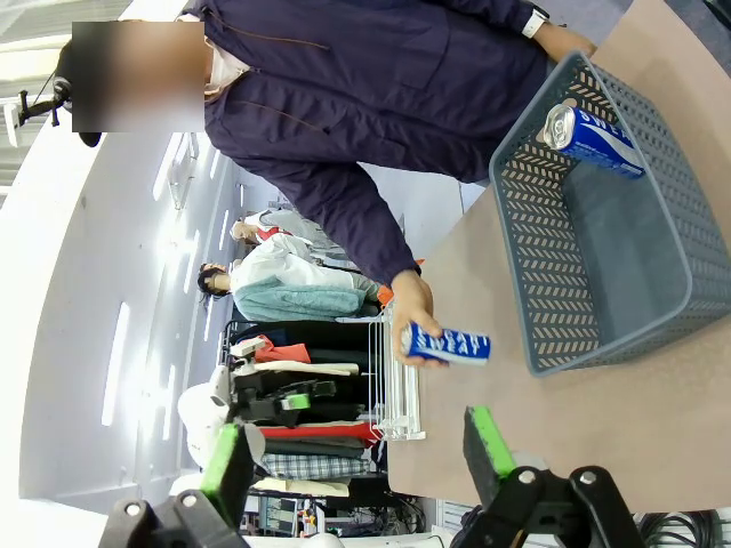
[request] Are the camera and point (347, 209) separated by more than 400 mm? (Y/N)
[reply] Y
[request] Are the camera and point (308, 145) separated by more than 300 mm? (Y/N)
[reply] Y
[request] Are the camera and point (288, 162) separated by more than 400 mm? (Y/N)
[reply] Y
